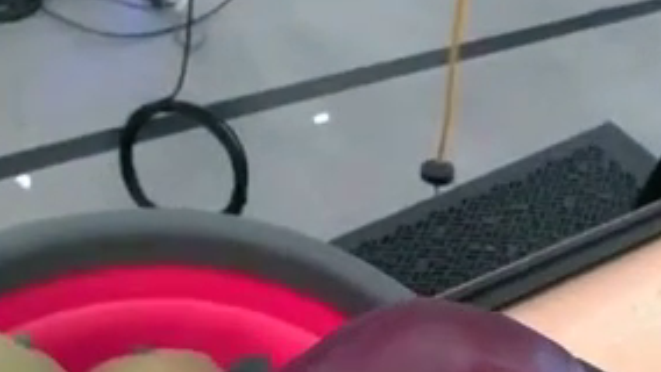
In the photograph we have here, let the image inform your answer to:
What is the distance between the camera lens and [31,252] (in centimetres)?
21.6

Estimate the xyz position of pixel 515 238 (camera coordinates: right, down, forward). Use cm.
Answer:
(22.9, 6.6, 92.7)

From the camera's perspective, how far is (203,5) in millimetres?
2275

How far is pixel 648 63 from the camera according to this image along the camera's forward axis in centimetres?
239.5

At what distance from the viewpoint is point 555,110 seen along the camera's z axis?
2.153 metres

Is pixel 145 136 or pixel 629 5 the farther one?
pixel 629 5

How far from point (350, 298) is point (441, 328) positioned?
0.457ft

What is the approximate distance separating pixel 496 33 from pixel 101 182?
1.332m

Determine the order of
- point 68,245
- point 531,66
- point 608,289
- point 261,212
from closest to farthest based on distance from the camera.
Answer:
point 68,245
point 608,289
point 261,212
point 531,66

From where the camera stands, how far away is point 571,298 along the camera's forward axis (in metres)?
0.513

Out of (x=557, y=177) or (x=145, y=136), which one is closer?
(x=557, y=177)

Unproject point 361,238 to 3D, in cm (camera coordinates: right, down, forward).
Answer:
(3.8, 6.4, 89.6)

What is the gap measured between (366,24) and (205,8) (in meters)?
0.478

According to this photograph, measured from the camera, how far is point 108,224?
22.4 cm

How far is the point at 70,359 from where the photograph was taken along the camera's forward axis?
22.1 cm

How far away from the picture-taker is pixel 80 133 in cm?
180.8

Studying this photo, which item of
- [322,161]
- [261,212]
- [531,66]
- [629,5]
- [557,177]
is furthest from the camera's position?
[629,5]

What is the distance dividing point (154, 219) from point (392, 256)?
670mm

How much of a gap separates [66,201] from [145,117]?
273 millimetres

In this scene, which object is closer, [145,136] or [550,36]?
[145,136]

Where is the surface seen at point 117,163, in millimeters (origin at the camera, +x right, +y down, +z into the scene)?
(-488, -47, 1754)

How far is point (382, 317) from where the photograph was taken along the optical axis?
8.8 centimetres

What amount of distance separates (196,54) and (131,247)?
1930mm
